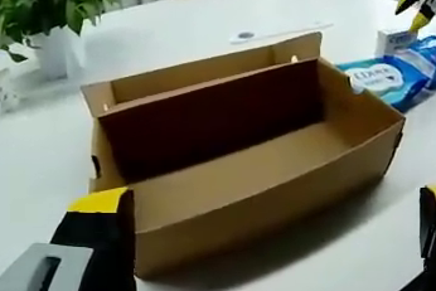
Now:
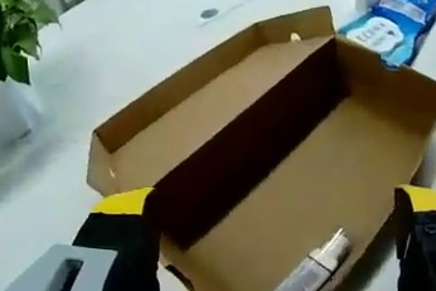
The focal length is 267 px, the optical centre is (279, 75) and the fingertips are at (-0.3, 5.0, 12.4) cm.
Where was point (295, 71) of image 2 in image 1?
[269, 73]
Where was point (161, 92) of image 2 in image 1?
[172, 72]
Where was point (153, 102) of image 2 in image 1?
[162, 78]
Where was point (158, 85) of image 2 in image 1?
[172, 66]
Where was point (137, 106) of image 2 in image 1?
[150, 76]
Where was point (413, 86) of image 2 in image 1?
[373, 111]
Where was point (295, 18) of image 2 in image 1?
[298, 41]
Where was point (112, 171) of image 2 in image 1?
[106, 107]
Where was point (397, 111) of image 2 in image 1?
[354, 133]
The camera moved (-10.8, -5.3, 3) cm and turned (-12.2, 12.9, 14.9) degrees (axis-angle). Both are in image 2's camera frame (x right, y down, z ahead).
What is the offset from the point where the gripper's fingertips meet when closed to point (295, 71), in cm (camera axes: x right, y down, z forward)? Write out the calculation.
In image 1: (269, 73)
Lens distortion: small
With the camera's turn undone = (269, 73) rotated by (12.2, -12.9, -14.9) degrees = (199, 25)
Disparity in x = 199 - 295 = -96 px
Pixels from centre = 199 - 279 = -80 px
Depth = (focal length × move right - pixels from centre × move ahead) / disparity = (267 × (-10.8) - (-80) × 3) / (-96) = (-2883.6 - (-240)) / (-96) = -2643.6 / (-96) = 27.5 cm
Right of the camera = (x - centre x) × depth / focal length = (295 - 279) × 27.5 / 267 = 1.6 cm
Down from the camera = (y - centre y) × depth / focal length = (71 - 75) × 27.5 / 267 = -0.4 cm
Offset = (right, down, depth) - fingertips = (1.6, -0.4, 27.5) - (-0.3, 5.0, 12.4) = (1.9, -5.4, 15.1) cm
Between the fingers? no
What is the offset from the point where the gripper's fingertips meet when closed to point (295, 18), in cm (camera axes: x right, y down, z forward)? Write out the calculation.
In image 1: (298, 41)
Lens distortion: small
With the camera's turn undone = (298, 41) rotated by (12.2, -12.9, -14.9) degrees = (220, -16)
Disparity in x = 220 - 295 = -75 px
Pixels from centre = 220 - 279 = -59 px
Depth = (focal length × move right - pixels from centre × move ahead) / disparity = (267 × (-10.8) - (-59) × 3) / (-75) = (-2883.6 - (-177)) / (-75) = -2706.6 / (-75) = 36.1 cm
Right of the camera = (x - centre x) × depth / focal length = (295 - 279) × 36.1 / 267 = 2.2 cm
Down from the camera = (y - centre y) × depth / focal length = (18 - 75) × 36.1 / 267 = -7.7 cm
Offset = (right, down, depth) - fingertips = (2.2, -7.7, 36.1) - (-0.3, 5.0, 12.4) = (2.5, -12.7, 23.7) cm
Between the fingers? no
